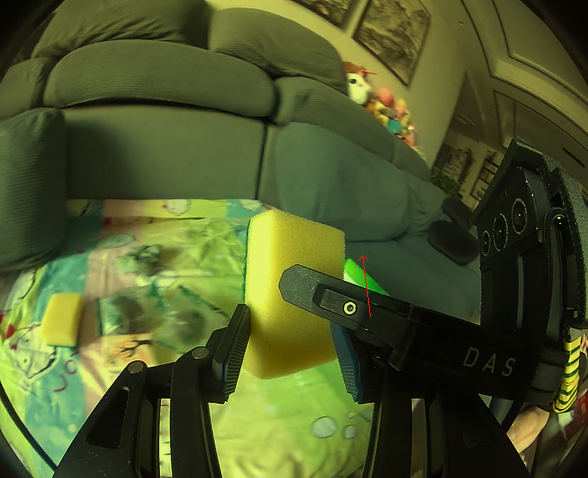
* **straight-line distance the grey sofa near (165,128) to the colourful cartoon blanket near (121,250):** 33.9 cm
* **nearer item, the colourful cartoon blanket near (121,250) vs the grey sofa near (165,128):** the colourful cartoon blanket
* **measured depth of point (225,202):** 63.4 cm
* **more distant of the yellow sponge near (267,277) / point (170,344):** point (170,344)
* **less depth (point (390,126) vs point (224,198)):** point (224,198)
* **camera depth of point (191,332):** 24.3 cm
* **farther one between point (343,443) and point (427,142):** point (427,142)
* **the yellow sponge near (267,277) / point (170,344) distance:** 19.9 cm
